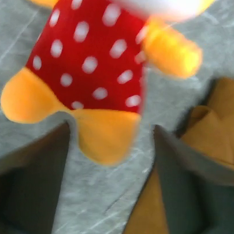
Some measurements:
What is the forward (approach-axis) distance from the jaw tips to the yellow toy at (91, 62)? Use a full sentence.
In the pointing direction, the distance still to close between the jaws and the yellow toy at (91, 62) is 3 centimeters.
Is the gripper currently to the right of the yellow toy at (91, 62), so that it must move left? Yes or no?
Yes.
